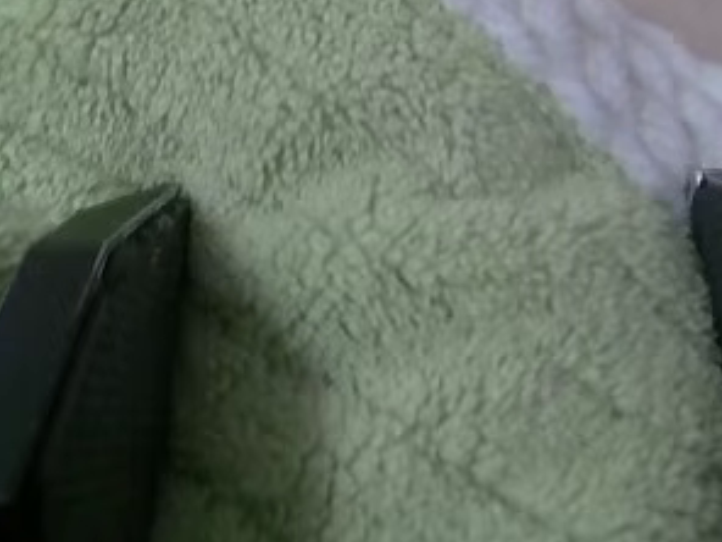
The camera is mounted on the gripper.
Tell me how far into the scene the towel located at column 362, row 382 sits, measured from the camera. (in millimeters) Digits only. 86
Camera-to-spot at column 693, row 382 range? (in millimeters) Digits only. 84
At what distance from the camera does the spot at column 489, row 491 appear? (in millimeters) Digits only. 79
